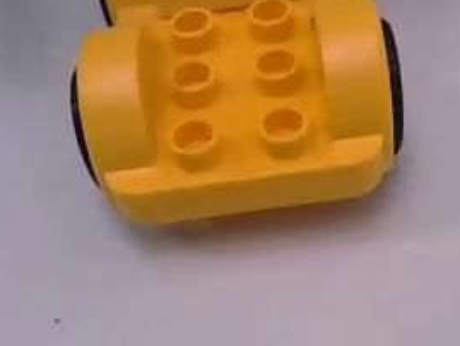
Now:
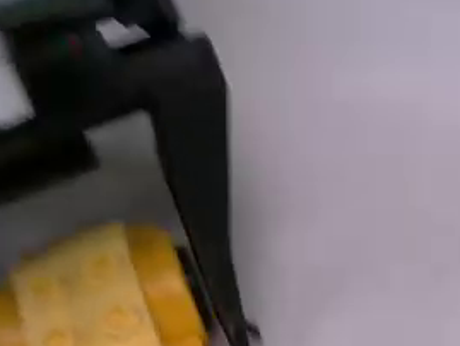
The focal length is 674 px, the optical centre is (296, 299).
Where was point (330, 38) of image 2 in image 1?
out of view
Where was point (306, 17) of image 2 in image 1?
out of view
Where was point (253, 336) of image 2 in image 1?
moved
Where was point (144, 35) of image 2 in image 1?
out of view
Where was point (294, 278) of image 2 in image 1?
out of view
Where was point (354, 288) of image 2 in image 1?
out of view
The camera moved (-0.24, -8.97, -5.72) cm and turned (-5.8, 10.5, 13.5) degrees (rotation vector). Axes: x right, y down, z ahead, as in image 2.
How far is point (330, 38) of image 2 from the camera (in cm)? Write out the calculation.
In image 1: out of view, so can't triangulate
Estimated depth ≈ 26.2 cm
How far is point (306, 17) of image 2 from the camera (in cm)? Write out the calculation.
In image 1: out of view, so can't triangulate
Estimated depth ≈ 26.7 cm
